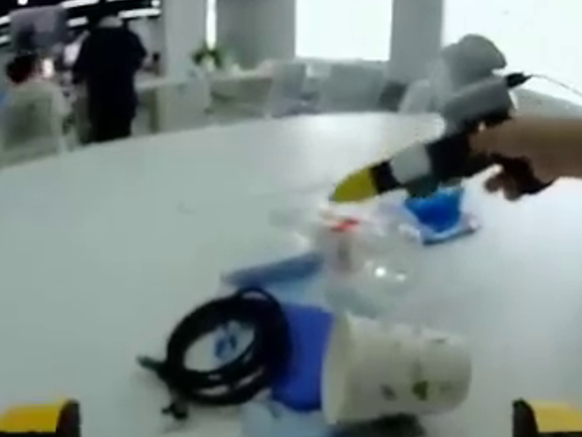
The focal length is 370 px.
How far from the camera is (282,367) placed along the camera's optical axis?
25.1cm

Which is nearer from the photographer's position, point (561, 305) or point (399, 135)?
point (561, 305)

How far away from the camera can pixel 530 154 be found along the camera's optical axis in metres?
0.244

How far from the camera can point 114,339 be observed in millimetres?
287

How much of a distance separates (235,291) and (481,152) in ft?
0.838

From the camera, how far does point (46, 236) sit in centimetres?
45.6

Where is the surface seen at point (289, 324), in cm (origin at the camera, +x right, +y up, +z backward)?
(-0.2, -8.7, -30.0)

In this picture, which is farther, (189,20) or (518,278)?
(189,20)

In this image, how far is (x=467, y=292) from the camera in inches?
13.99

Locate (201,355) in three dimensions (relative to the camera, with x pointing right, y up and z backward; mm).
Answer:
(-72, -108, -276)

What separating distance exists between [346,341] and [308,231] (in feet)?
0.933

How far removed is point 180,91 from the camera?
2931 millimetres

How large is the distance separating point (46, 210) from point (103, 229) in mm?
177

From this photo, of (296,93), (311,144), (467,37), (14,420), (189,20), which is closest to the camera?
(14,420)

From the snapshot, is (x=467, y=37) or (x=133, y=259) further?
(x=133, y=259)

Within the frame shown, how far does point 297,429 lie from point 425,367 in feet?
0.296

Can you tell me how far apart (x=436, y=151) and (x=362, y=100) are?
2.511m

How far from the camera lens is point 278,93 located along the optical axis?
2.679 metres

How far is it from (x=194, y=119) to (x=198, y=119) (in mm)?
31

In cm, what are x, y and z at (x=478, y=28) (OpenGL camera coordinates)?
(137.4, 143.9, -225.4)

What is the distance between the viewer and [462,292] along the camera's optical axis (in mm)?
355

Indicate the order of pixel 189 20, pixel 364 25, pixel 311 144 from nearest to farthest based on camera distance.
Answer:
pixel 311 144 < pixel 364 25 < pixel 189 20

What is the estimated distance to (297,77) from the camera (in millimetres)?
2802
